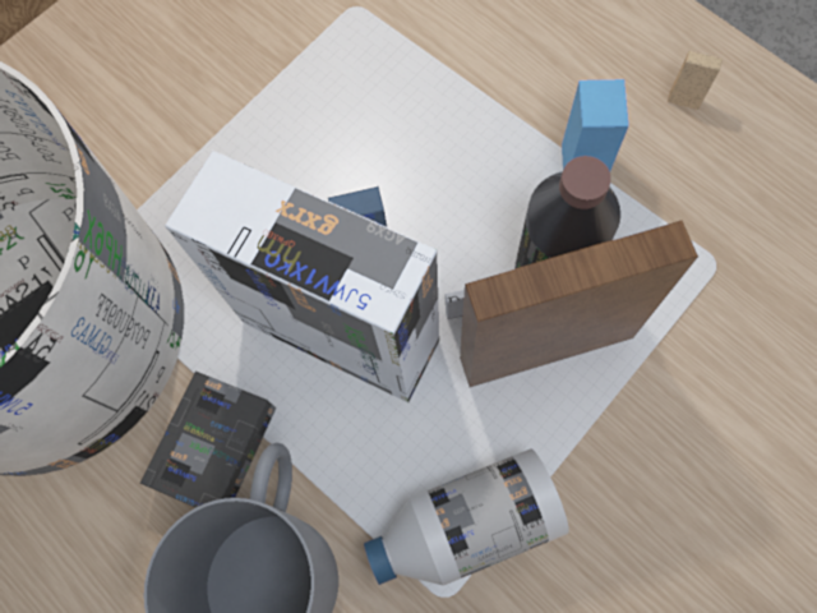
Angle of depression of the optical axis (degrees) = 71
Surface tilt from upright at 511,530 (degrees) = 60
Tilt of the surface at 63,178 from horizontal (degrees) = 88
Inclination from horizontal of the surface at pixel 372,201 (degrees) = 0
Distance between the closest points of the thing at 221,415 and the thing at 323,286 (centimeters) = 5
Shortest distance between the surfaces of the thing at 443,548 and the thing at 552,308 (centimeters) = 6
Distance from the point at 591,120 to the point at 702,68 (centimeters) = 13
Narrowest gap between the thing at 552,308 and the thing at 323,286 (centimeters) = 2
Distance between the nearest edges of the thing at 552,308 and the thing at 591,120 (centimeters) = 11
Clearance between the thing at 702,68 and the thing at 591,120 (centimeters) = 7
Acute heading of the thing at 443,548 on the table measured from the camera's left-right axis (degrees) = 22
